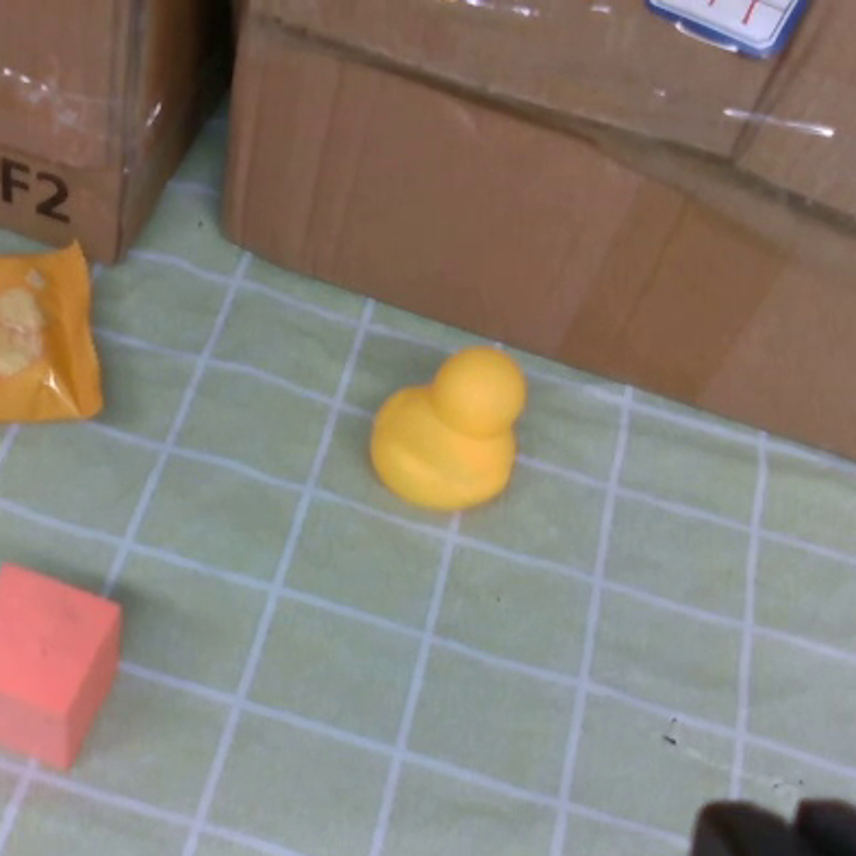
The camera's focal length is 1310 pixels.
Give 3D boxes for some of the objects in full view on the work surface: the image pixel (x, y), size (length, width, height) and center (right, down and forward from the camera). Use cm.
yellow rubber duck: [444, 444]; [4.3, 3.5, 4.4]; [0.5, 0.4, 42.0] cm

